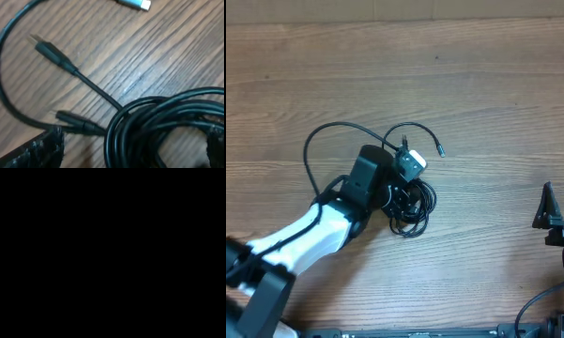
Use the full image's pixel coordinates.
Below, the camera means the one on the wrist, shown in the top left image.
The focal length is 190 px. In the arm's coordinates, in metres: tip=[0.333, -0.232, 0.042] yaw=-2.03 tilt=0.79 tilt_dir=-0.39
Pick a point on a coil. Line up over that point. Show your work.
Coil: at (186, 122)
Where the gripper would land: (140, 137)
Error right in the image ≈ 0.030 m
Error up in the image ≈ 0.009 m
Image right, in the arm's axes = (cos(yaw), sin(yaw)) = (cos(-2.03), sin(-2.03)) = (-0.443, -0.896)
Image up, in the arm's axes = (-sin(yaw), cos(yaw)) = (0.896, -0.443)
Move = error right * image right + error up * image up = 0.030 * (-0.443, -0.896) + 0.009 * (0.896, -0.443) = (-0.005, -0.031) m
Goal = tip + move = (0.333, -0.232) + (-0.005, -0.031) = (0.328, -0.263) m
Distance to move = sqrt((-0.005)^2 + (-0.031)^2) = 0.031 m
Lined up before moving (within 0.02 m)? 0.031 >= 0.02, so no
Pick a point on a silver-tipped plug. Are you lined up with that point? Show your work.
Silver-tipped plug: at (137, 1)
Where the gripper would land: (140, 137)
Error right in the image ≈ -0.005 m
Error up in the image ≈ 0.111 m
Image right, in the arm's axes = (cos(yaw), sin(yaw)) = (cos(-2.03), sin(-2.03)) = (-0.443, -0.896)
Image up, in the arm's axes = (-sin(yaw), cos(yaw)) = (0.896, -0.443)
Move = error right * image right + error up * image up = -0.005 * (-0.443, -0.896) + 0.111 * (0.896, -0.443) = (0.102, -0.045) m
Goal = tip + move = (0.333, -0.232) + (0.102, -0.045) = (0.435, -0.277) m
Distance to move = sqrt(0.102^2 + (-0.045)^2) = 0.111 m
Lined up (within 0.02 m)? 0.111 >= 0.02, so no
